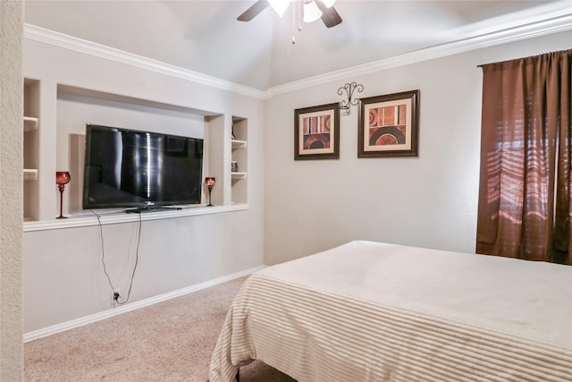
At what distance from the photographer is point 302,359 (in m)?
1.59

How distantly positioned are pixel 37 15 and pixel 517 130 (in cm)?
379

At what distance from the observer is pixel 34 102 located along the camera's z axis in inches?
103

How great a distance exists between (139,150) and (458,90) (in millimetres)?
3013

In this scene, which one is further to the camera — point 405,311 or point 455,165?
point 455,165

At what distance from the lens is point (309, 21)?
253 cm

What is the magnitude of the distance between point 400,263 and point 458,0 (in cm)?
214

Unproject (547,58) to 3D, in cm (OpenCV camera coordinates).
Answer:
(199, -100, 249)

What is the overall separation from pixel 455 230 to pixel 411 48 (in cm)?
177

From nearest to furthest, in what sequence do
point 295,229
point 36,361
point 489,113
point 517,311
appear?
point 517,311
point 36,361
point 489,113
point 295,229

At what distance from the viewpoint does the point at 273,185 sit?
4438 mm

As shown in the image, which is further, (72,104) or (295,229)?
(295,229)

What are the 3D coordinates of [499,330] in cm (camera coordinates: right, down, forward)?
(77, 51, 119)

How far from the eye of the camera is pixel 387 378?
4.27 feet

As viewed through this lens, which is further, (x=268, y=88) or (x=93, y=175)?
(x=268, y=88)

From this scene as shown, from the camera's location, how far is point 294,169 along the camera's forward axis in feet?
13.8

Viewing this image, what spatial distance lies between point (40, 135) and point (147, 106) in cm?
112

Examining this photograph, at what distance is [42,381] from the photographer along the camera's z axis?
2021 mm

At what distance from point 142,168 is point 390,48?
2.70 metres

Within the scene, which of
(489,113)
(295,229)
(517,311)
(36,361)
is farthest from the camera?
(295,229)

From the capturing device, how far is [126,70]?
3061mm

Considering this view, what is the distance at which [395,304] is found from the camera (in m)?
1.43

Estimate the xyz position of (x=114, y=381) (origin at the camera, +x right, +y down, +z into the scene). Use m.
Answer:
(-1.05, 1.17, 2.02)
